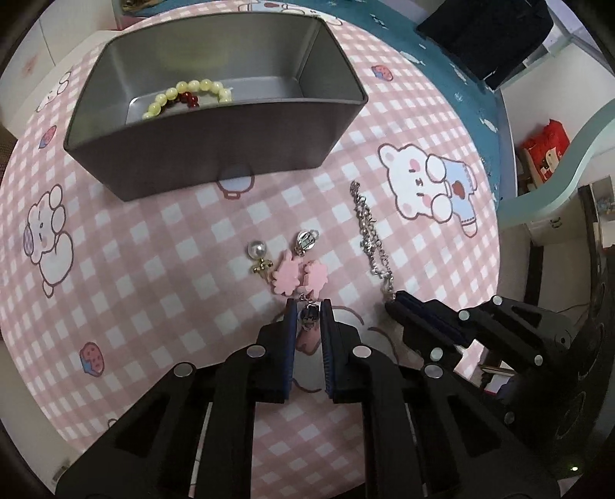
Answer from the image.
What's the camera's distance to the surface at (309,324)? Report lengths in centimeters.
roughly 13.4 cm
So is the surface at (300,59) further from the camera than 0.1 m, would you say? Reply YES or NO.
YES
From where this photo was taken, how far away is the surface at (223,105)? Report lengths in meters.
roughly 0.072 m
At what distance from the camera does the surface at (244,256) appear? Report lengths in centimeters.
roughly 13.1 cm
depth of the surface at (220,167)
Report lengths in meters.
roughly 0.119 m
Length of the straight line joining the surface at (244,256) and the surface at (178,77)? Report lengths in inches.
roughly 5.7 in
